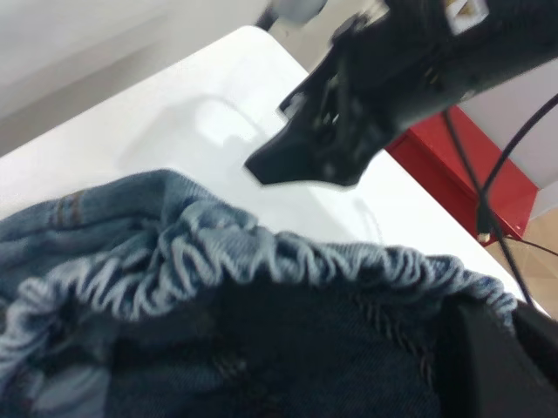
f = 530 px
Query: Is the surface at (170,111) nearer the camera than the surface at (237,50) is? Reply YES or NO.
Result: YES.
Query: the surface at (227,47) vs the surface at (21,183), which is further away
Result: The surface at (227,47).
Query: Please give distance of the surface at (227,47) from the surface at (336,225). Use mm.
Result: Roughly 232 mm.
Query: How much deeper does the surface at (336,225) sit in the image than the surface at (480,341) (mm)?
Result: Roughly 441 mm.
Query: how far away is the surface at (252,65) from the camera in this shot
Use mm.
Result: Roughly 599 mm.
